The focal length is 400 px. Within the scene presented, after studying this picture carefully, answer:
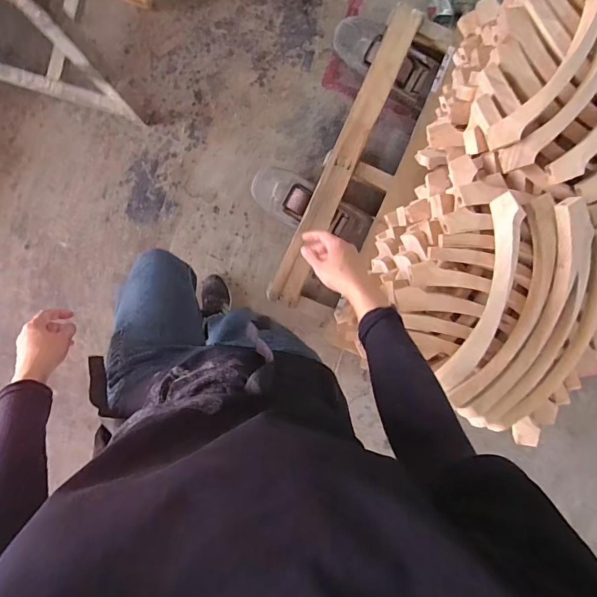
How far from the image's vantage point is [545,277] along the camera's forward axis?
0.886 metres

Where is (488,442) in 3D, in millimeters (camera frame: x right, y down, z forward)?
(697, 529, 1595)

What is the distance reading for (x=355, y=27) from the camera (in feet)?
3.837

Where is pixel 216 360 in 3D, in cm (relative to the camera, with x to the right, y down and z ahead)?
(-9.6, 7.0, 46.7)

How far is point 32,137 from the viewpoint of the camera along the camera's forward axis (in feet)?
3.847

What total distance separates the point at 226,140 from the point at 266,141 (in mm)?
129

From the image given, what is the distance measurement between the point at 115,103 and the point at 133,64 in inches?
6.85

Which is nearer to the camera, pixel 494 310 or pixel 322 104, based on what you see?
pixel 494 310

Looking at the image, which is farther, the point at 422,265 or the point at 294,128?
the point at 294,128

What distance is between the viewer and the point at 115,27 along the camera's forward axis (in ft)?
3.751

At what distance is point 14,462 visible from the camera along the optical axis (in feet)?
1.382

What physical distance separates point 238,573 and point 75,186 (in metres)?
1.326

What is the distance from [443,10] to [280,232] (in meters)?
0.852

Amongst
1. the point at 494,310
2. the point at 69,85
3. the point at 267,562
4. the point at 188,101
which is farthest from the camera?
the point at 188,101

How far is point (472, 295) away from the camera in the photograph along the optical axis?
3.182 feet

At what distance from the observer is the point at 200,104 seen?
4.033ft

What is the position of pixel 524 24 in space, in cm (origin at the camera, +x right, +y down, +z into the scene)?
(45.9, -56.1, 82.1)

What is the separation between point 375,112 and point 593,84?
21.50 inches

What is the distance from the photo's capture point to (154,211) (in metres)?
1.262

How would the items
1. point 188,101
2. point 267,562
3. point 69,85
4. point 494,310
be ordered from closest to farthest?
1. point 267,562
2. point 494,310
3. point 69,85
4. point 188,101

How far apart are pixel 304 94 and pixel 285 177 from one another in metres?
0.293

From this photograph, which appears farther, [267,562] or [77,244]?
[77,244]

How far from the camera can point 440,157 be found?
1129 millimetres
